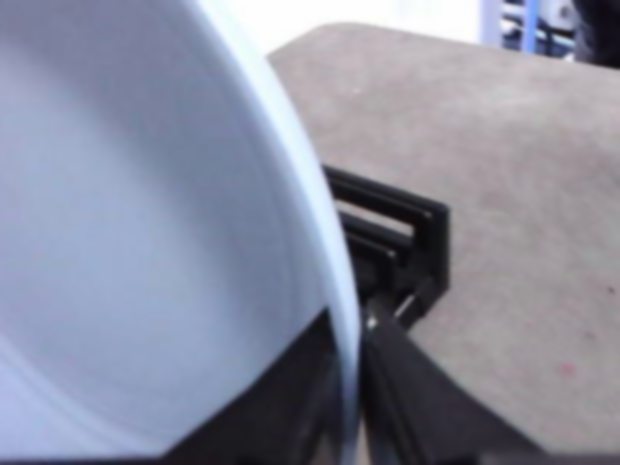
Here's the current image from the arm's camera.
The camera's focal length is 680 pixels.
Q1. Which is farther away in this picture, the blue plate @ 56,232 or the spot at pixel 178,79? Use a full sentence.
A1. Between the spot at pixel 178,79 and the blue plate @ 56,232, the one that lies farther from the camera is the blue plate @ 56,232.

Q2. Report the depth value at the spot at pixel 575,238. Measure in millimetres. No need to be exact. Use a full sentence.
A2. In camera coordinates, the spot at pixel 575,238 has a depth of 561 millimetres.

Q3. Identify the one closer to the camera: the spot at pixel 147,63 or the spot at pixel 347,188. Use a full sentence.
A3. Depth-wise, of the spot at pixel 147,63 and the spot at pixel 347,188, the nearer is the spot at pixel 147,63.

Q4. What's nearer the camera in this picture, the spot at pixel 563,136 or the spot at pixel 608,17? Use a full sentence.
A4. Out of the spot at pixel 563,136 and the spot at pixel 608,17, closest to the camera is the spot at pixel 563,136.

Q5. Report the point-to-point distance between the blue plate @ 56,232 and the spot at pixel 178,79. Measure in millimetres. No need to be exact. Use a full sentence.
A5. The vector from the blue plate @ 56,232 to the spot at pixel 178,79 has a length of 66 millimetres.

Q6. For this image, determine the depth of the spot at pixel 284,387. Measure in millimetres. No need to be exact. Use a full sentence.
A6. The picture puts the spot at pixel 284,387 at a depth of 97 millimetres.

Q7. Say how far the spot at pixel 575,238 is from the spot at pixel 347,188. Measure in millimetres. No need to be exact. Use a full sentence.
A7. In the real scene, the spot at pixel 575,238 and the spot at pixel 347,188 are separated by 201 millimetres, point to point.

